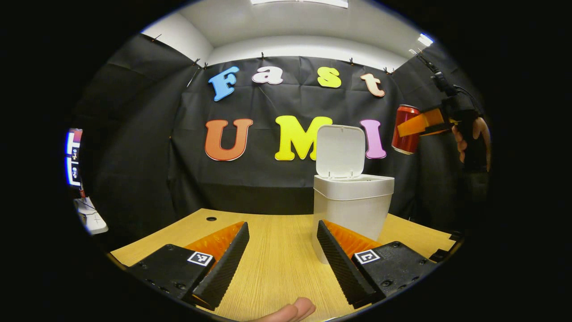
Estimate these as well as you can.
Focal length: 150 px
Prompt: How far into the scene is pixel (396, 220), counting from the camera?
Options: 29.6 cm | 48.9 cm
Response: 48.9 cm

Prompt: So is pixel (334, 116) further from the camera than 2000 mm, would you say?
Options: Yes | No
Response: No

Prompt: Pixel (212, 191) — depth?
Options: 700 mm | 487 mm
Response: 700 mm

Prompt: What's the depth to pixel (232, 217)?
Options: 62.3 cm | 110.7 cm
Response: 62.3 cm

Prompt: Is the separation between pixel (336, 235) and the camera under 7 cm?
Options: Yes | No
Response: No

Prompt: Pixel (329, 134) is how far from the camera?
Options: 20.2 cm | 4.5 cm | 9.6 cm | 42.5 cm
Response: 42.5 cm

